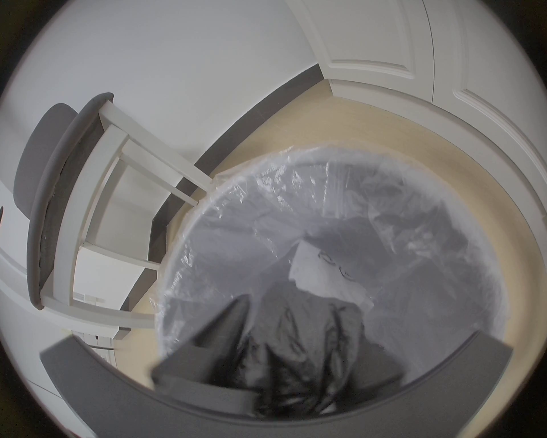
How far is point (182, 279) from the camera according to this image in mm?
121

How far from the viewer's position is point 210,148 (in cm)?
61.4

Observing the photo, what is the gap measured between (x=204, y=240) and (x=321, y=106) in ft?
2.12

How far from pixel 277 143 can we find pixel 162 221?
29.30 inches

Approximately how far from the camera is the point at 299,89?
0.58 metres

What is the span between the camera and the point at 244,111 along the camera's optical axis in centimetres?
56.8

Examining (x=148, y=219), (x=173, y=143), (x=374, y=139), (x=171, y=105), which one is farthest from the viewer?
(x=148, y=219)

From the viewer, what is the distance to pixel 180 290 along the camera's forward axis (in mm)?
117

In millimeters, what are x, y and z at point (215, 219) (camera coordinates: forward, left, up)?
(123, 51, 0)

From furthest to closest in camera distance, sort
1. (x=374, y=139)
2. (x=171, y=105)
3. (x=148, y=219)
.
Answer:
(x=148, y=219) → (x=171, y=105) → (x=374, y=139)

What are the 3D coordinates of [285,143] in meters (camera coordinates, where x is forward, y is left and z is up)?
(0.492, -0.042, 0.273)

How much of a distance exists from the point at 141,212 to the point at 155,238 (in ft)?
0.56

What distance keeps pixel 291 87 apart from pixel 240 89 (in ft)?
0.83

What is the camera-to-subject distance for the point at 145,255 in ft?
1.75

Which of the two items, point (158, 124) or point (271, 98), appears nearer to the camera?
point (158, 124)

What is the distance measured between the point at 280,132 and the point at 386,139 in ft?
1.26

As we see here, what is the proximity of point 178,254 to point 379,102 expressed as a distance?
0.62 meters

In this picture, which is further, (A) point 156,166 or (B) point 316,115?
(A) point 156,166

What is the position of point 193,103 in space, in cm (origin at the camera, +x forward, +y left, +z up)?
(45.3, 32.2, 46.7)

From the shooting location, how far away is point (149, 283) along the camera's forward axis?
610 mm

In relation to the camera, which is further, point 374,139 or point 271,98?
point 271,98

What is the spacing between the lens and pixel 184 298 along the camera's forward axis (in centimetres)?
11.5

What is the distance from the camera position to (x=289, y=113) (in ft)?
1.86
